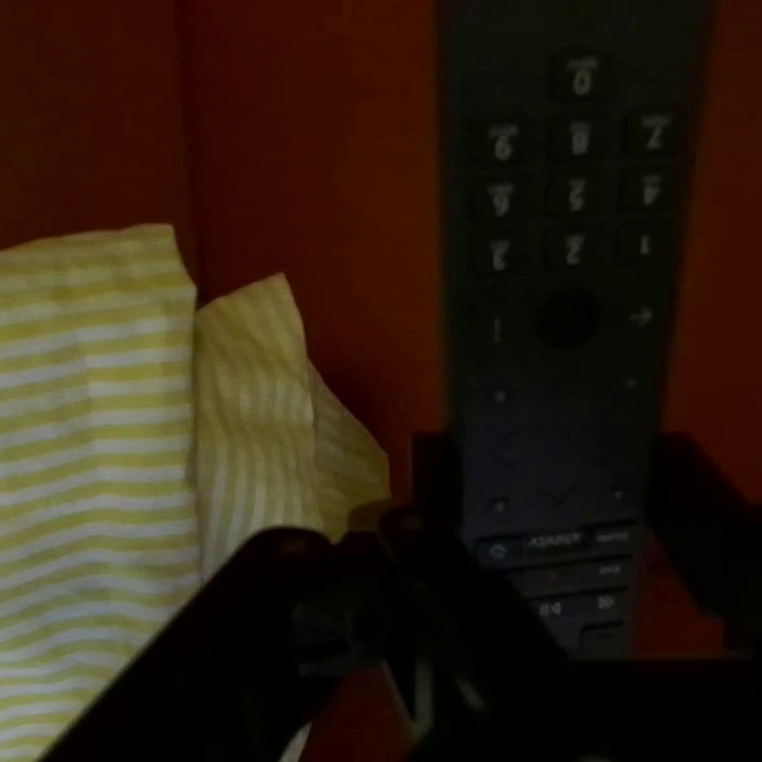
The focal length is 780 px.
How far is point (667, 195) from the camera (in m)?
0.13
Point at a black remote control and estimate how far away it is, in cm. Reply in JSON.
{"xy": [570, 72], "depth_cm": 12.1}
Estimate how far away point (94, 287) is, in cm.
20.2
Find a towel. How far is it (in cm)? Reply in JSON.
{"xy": [20, 446], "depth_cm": 19.8}
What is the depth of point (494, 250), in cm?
13.2
